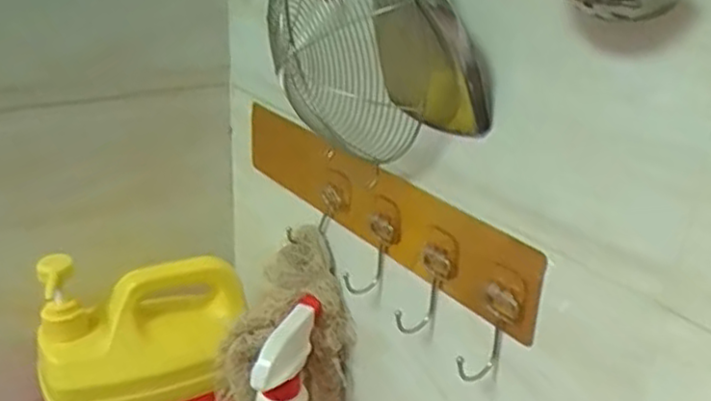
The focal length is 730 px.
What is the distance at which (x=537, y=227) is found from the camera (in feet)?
1.383

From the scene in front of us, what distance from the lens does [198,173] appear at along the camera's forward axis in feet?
2.386

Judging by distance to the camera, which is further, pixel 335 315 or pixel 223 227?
pixel 223 227

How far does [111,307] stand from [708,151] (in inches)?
18.55

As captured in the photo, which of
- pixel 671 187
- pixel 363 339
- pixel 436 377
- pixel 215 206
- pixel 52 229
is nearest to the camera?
pixel 671 187

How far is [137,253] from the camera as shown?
72.1cm

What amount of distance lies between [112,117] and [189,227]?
5.86 inches

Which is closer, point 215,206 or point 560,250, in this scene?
point 560,250

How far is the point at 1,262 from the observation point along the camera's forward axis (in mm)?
660

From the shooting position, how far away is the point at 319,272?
591mm

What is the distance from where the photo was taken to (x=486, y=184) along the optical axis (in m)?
0.447

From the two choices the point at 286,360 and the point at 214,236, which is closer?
the point at 286,360

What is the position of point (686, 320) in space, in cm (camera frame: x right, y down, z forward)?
(15.9, 5.8, 35.0)

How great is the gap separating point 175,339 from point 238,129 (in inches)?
8.47

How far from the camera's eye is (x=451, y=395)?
1.710 ft

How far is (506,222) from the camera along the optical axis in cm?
43.6

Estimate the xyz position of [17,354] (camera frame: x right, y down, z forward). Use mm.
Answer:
(-315, 144, 679)

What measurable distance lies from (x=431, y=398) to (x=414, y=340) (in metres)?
0.053

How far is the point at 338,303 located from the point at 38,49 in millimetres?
292

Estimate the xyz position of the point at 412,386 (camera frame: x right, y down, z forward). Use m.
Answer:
(0.044, 0.142, 0.557)

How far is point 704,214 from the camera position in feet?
1.090

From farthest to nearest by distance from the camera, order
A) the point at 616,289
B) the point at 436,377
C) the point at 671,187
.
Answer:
the point at 436,377, the point at 616,289, the point at 671,187

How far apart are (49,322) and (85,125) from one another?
0.167m
